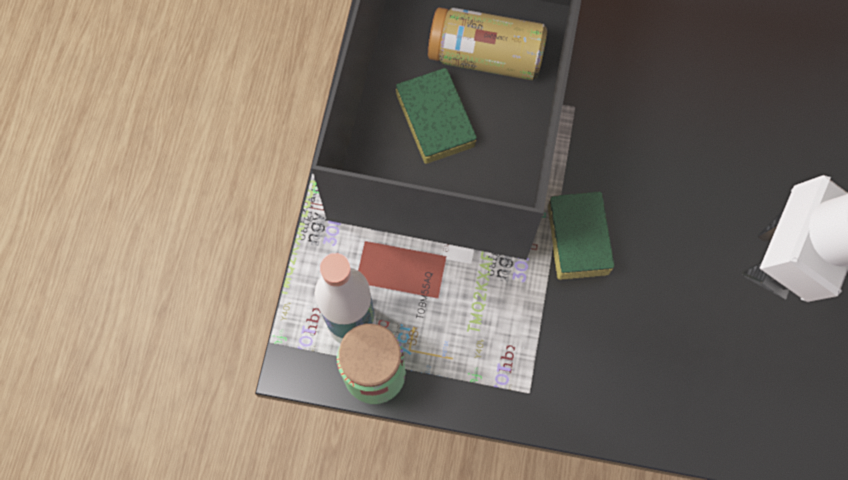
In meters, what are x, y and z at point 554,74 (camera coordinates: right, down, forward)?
(0.176, -0.224, 1.252)

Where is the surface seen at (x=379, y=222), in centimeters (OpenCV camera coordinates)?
(-5.5, -2.2, 115.1)

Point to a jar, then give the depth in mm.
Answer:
(371, 363), 1008 mm

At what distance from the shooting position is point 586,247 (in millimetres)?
1141

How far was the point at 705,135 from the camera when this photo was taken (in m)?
1.228

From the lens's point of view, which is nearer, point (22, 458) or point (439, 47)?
point (439, 47)

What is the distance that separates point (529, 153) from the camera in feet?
3.985

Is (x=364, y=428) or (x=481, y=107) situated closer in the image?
(x=481, y=107)

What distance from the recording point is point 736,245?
3.867ft

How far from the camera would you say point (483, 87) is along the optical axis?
1246 millimetres

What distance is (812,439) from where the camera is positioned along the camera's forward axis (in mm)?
1101

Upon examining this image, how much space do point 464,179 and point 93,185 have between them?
4.064 ft

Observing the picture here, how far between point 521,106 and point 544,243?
0.634ft

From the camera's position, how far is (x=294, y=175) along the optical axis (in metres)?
2.144

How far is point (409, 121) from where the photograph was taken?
1.210 m

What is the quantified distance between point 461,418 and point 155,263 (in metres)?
1.174

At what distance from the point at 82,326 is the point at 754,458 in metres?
1.474

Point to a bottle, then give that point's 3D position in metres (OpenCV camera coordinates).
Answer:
[343,297], at (-0.084, 0.060, 0.973)

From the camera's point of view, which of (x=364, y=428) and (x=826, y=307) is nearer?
(x=826, y=307)
